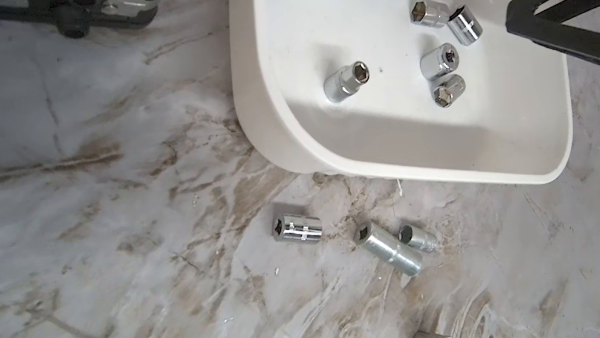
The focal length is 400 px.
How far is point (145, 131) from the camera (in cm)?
20.1
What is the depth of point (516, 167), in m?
0.297
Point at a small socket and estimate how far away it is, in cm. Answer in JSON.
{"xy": [348, 79], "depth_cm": 23.9}
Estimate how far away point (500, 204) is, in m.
0.345
